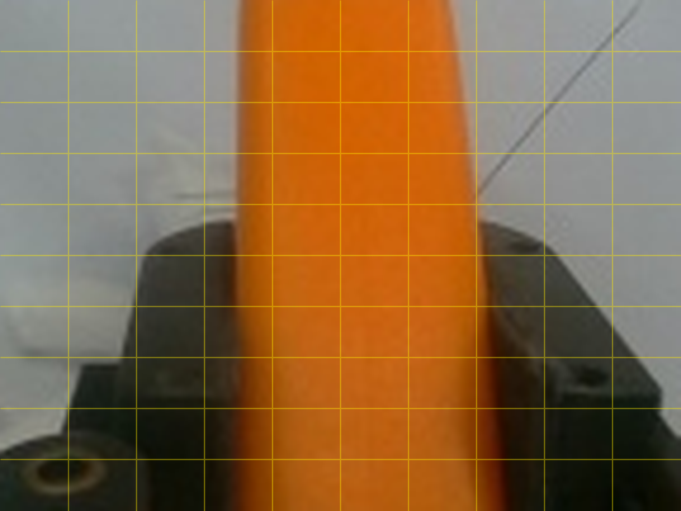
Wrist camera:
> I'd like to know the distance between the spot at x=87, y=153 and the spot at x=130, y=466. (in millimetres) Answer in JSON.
{"result_mm": 133}
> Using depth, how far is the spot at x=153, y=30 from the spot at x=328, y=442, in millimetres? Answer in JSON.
{"result_mm": 147}
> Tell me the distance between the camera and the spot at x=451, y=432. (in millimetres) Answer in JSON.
{"result_mm": 85}
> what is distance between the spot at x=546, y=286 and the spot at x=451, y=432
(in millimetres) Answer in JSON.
{"result_mm": 17}
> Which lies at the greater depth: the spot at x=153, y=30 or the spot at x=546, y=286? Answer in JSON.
{"result": "spot at x=153, y=30"}
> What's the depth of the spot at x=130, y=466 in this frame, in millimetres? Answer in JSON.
{"result_mm": 71}
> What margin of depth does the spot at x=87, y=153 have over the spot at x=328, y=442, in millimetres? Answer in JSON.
{"result_mm": 111}
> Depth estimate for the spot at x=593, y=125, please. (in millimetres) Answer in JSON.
{"result_mm": 201}
